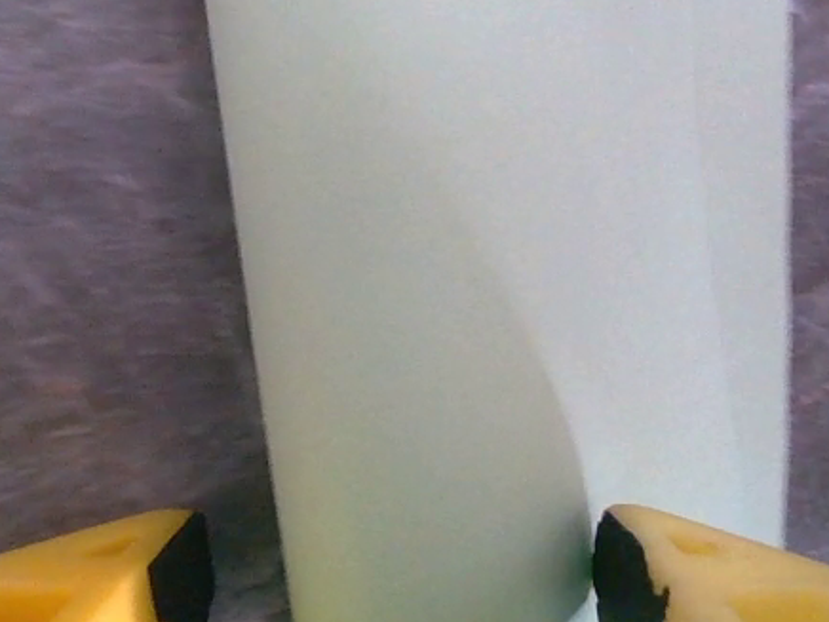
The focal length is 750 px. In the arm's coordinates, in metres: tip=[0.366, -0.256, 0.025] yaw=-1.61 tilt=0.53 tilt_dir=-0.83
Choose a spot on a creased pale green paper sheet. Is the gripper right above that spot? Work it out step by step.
Creased pale green paper sheet: pixel (476, 136)
Spot straight below the gripper: (374, 529)
Offset right in the image ≈ 0.015 m
Offset up in the image ≈ 0.052 m
Image right, in the arm's axes = (cos(yaw), sin(yaw)) = (cos(-1.61), sin(-1.61)) = (-0.039, -0.999)
Image up, in the arm's axes = (-sin(yaw), cos(yaw)) = (0.999, -0.039)
Move = offset right × image right + offset up × image up = 0.015 × (-0.039, -0.999) + 0.052 × (0.999, -0.039) = (0.051, -0.017) m
Target = tip + move = (0.366, -0.256) + (0.051, -0.017) = (0.417, -0.273) m
Distance to move = √(0.051² + (-0.017)²) = 0.054 m
Lined up (within 0.02 m)? 0.054 ≥ 0.02, so no
